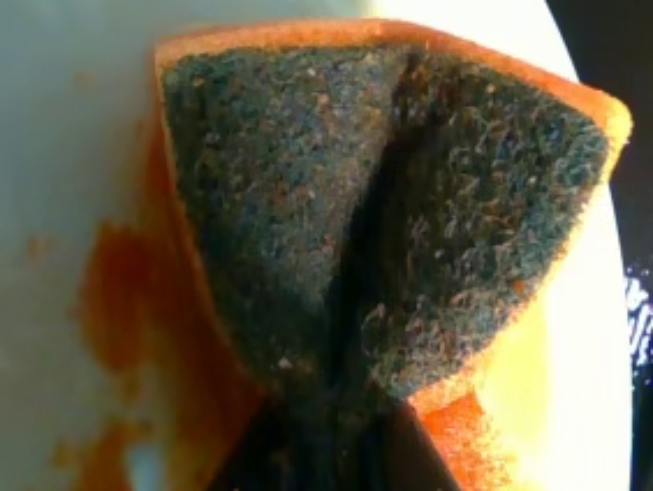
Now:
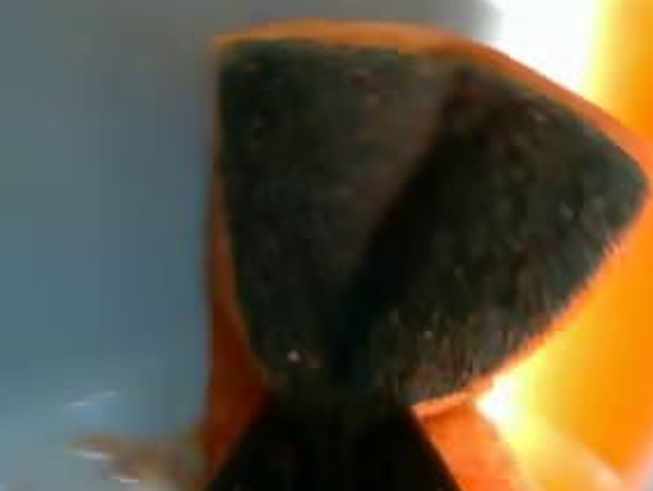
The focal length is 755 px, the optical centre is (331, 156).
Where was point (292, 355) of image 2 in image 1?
on the gripper
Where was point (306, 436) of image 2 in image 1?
on the gripper
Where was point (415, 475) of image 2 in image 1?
on the gripper
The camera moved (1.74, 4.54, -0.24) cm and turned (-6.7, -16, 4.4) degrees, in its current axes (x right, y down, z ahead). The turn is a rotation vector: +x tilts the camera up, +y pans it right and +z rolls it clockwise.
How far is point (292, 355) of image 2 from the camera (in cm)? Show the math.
Same point in image 1: it moves with the camera, so can't triangulate
Estimated depth ≈ 8.2 cm
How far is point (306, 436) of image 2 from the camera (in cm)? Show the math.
Same point in image 1: it moves with the camera, so can't triangulate
Estimated depth ≈ 7.7 cm
